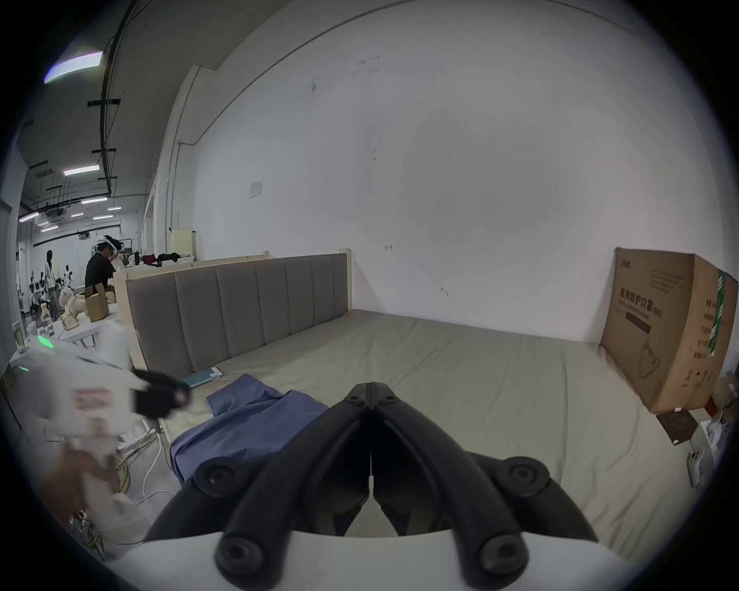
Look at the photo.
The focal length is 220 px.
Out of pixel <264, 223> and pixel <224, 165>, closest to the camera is pixel <264, 223>.
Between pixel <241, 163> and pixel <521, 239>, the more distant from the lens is pixel <241, 163>.
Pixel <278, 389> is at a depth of two feet.
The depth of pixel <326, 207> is four feet.
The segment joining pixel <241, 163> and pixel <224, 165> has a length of two feet.
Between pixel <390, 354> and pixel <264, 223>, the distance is five feet.
